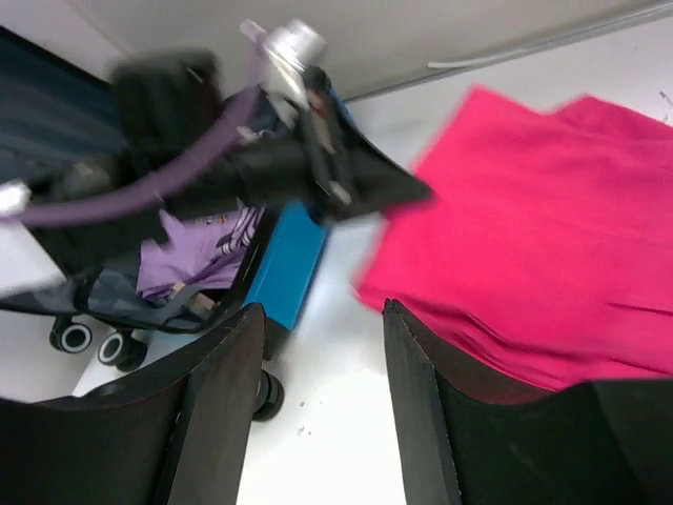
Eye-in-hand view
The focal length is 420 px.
Please estimate how far the surface at (474, 265) lies from the surface at (73, 202). A rough figure will do. Say it as you would aloud.
Thirty centimetres.
Please estimate how far the surface at (394, 102) lies from the surface at (191, 432). A rough figure will do. Say it as you would aloud.
Sixty-four centimetres.
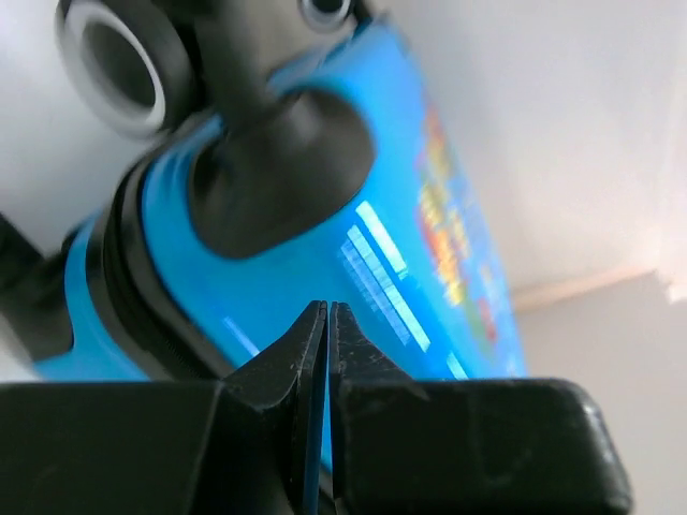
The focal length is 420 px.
Please estimate how far the surface at (502, 48) lies from the surface at (218, 285). A rough figure will do. Say it as you would aloud.
Fifty-one centimetres.
Please estimate how far the surface at (385, 306) lies from the surface at (630, 336). A rough figure will do. Say it as you would aloud.
Eighty-four centimetres.
